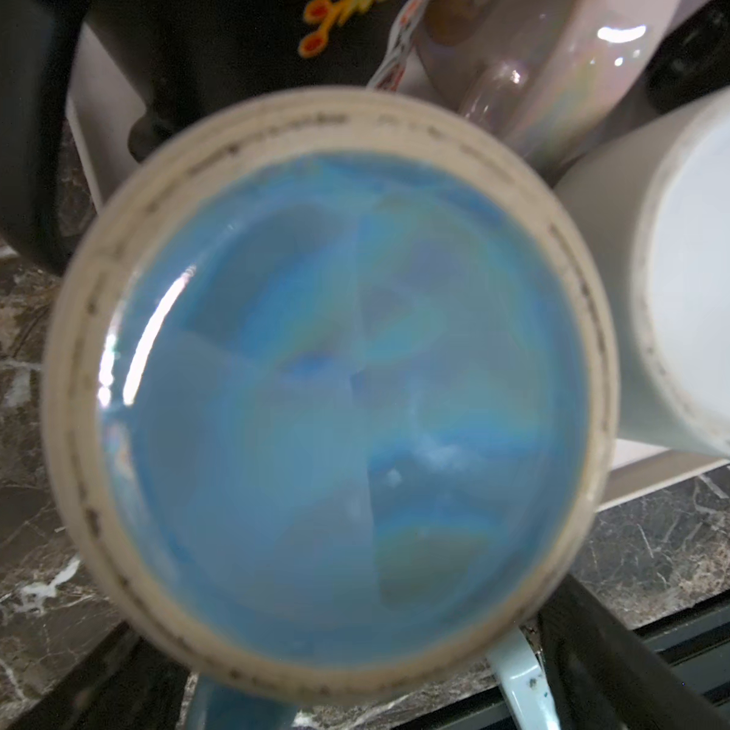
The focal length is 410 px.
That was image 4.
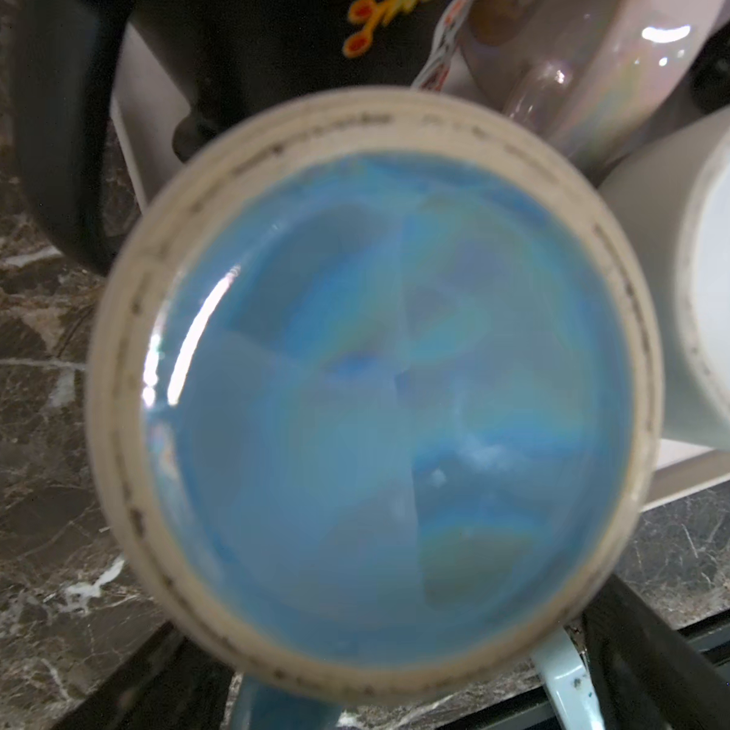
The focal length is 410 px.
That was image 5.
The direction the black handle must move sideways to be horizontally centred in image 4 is right.
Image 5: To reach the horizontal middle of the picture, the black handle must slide right.
